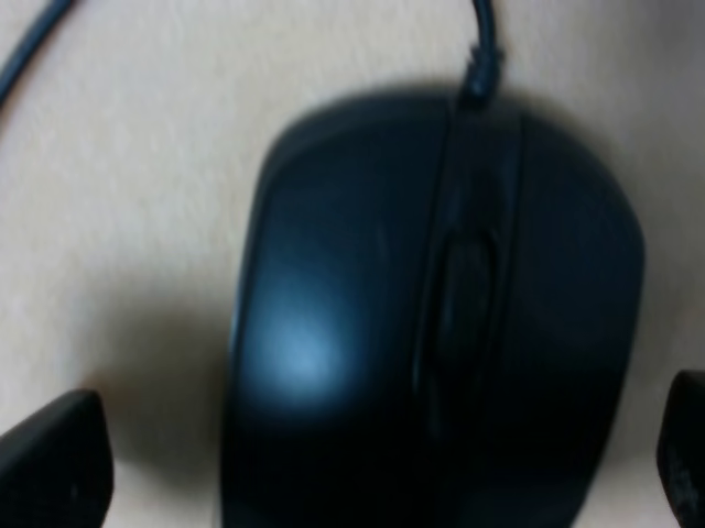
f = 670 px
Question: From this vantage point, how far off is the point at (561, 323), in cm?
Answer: 10.5 cm

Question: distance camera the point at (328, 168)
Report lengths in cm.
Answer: 10.2 cm

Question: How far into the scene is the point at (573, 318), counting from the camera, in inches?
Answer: 4.2 in

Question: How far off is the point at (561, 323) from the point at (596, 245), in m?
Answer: 0.013 m

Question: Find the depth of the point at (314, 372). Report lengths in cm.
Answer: 10.4 cm

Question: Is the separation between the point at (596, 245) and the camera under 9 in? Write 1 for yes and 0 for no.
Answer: 1

